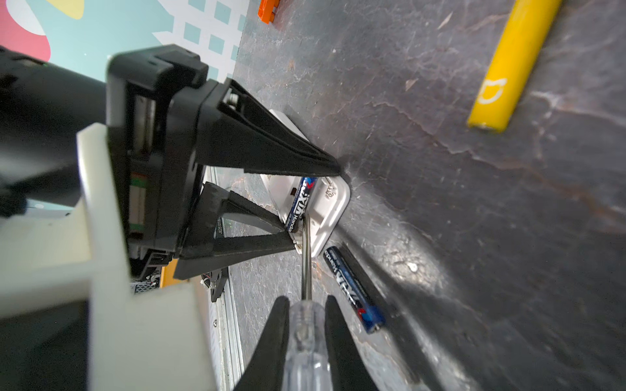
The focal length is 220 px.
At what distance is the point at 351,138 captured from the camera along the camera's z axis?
130mm

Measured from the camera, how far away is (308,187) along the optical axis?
0.136m

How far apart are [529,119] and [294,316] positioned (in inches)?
3.79

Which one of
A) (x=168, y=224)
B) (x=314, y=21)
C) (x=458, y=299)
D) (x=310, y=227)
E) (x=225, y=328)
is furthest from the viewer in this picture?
(x=225, y=328)

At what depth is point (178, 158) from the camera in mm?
86

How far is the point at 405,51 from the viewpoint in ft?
0.343

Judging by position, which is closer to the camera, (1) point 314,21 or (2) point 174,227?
(2) point 174,227

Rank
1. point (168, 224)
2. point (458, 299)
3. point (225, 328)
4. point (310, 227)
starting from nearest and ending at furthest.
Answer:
point (458, 299), point (168, 224), point (310, 227), point (225, 328)

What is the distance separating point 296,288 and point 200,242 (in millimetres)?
76

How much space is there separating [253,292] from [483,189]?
0.715 feet

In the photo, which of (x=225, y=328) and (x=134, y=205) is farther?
(x=225, y=328)

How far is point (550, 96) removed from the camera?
0.062m

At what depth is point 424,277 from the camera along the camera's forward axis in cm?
8.6

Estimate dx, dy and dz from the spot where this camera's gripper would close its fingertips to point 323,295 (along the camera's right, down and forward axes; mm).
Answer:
(11, 12, 40)

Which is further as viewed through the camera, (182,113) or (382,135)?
(382,135)

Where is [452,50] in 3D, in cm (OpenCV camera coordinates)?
(5.7, -5.0, 8.6)

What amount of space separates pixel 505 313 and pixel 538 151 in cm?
4.5

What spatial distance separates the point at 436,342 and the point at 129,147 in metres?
0.131

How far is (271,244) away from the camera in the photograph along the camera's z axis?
14.4cm

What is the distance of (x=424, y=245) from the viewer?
0.287 feet

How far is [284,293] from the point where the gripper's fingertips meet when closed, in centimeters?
8.8

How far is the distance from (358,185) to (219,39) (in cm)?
53.9

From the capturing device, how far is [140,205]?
0.306 ft

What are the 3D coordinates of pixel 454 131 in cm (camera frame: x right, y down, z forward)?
(5.5, -1.9, 8.2)

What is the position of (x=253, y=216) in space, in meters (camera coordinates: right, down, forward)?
(-0.039, 0.020, 0.160)

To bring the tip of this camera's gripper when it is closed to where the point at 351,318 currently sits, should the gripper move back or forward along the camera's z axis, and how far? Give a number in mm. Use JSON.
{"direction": "forward", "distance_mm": 20}

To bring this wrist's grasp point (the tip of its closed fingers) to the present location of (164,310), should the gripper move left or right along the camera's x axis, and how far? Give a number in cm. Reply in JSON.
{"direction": "left", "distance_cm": 3.0}
